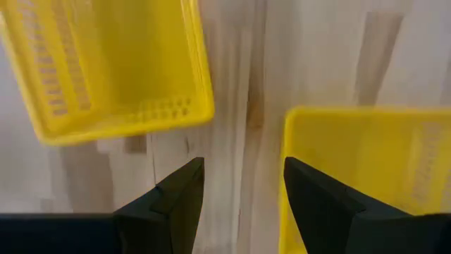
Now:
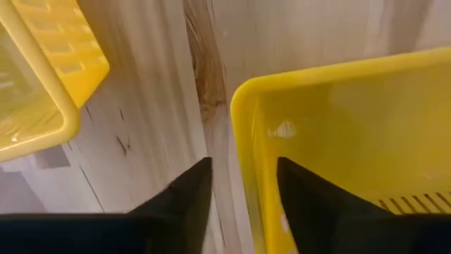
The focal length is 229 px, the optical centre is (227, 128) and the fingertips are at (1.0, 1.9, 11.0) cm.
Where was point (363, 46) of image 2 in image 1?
[346, 100]
